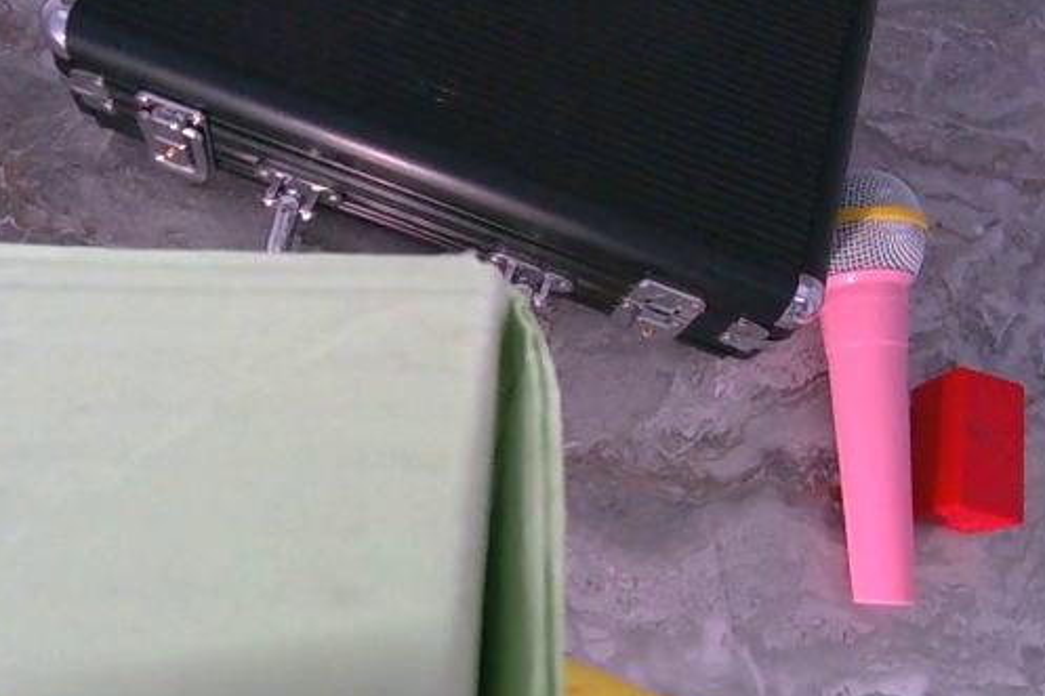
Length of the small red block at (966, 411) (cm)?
6.6 centimeters
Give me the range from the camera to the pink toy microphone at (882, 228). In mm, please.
324 millimeters
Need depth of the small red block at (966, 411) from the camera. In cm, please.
32.6 centimeters
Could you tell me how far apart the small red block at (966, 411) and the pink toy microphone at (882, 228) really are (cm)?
8.1 centimeters
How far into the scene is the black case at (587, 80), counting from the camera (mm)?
304 millimeters
